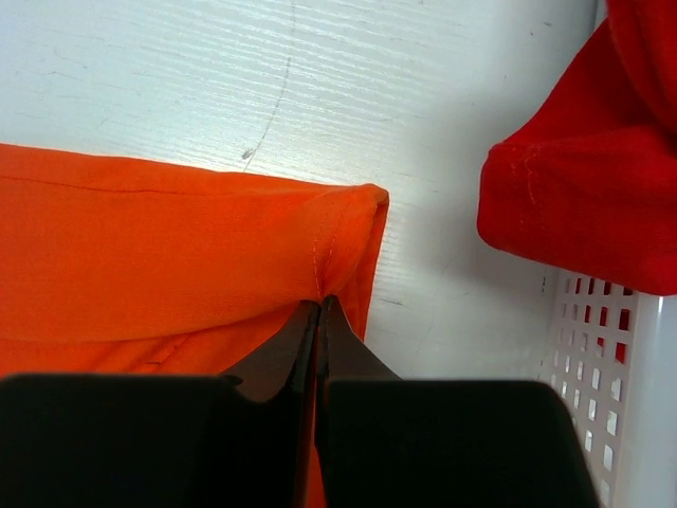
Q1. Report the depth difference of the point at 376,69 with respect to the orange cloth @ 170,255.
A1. Around 2.8 cm deeper.

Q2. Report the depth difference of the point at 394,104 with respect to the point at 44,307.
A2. Around 3.1 cm deeper.

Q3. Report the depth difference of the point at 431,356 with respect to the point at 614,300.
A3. Around 6.6 cm deeper.

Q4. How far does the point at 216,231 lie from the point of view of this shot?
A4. It's about 17.4 cm away.

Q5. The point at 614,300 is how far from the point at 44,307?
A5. roughly 21.2 cm

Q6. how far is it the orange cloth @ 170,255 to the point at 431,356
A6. I'd say 12.6 cm.

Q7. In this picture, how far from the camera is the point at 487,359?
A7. The depth is 20.0 cm.

